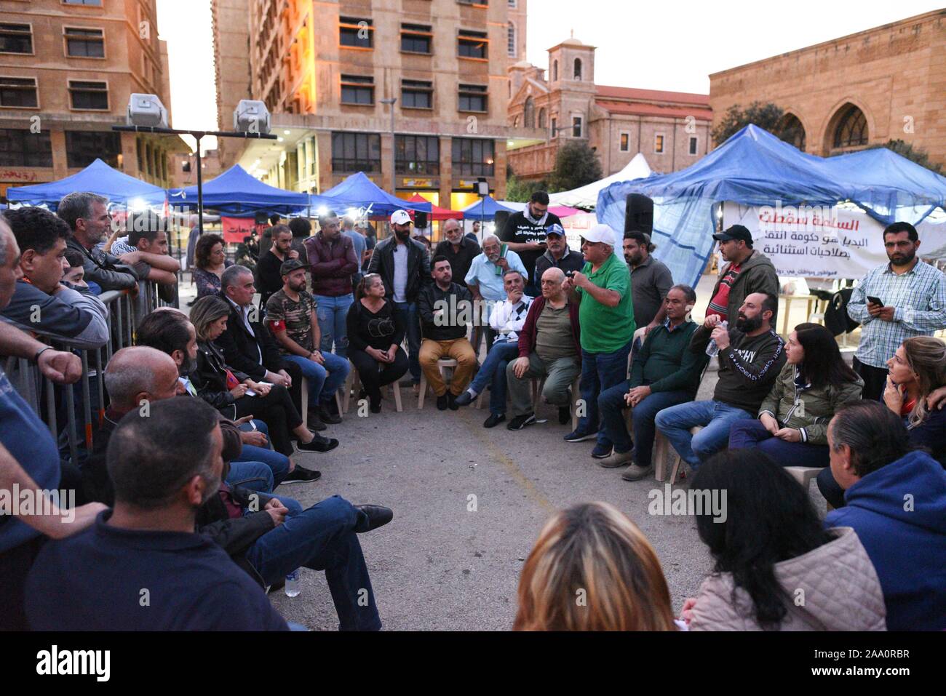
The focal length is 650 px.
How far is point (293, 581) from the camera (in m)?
3.40
